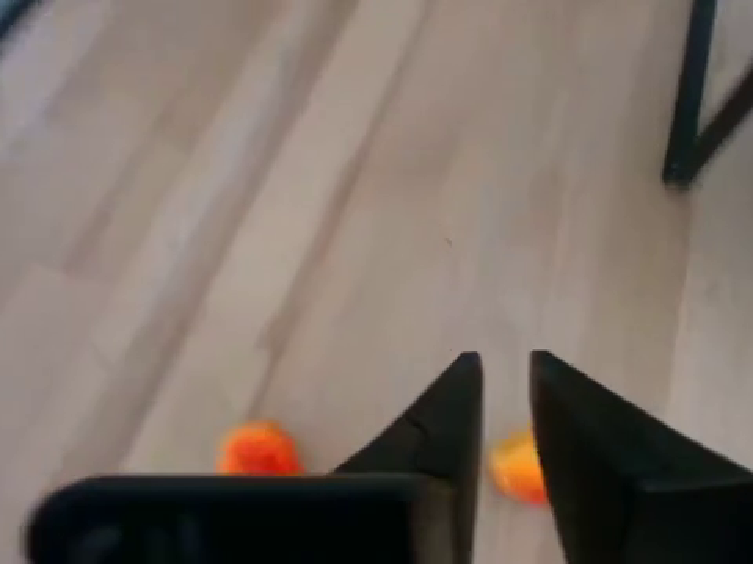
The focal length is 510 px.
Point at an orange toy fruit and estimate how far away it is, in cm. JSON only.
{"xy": [258, 453], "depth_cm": 21.0}
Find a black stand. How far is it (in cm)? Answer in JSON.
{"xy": [694, 146], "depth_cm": 25.9}
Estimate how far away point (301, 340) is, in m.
0.25
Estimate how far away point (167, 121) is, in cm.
29.2
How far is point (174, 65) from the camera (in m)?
0.31
